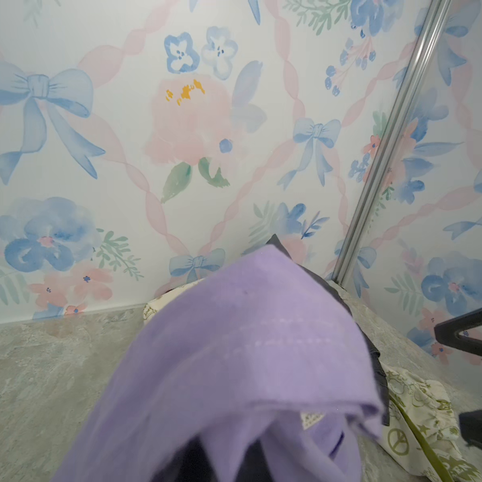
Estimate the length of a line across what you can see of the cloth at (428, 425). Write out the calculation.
Real size: about 11.9 cm
Endpoints: (382, 446), (454, 414)
Size in the image = sqrt((454 - 382)^2 + (446 - 414)^2) = 79 px
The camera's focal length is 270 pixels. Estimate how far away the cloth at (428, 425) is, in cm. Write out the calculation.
Distance from the camera = focal length * real size / size in the image = 270 * 11.9 / 79 = 40.7 cm
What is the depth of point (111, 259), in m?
0.547
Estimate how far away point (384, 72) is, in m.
0.652
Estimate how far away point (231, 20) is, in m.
0.473
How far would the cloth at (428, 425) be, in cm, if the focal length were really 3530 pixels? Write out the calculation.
Distance from the camera = focal length * real size / size in the image = 3530 * 11.9 / 79 = 531.7 cm
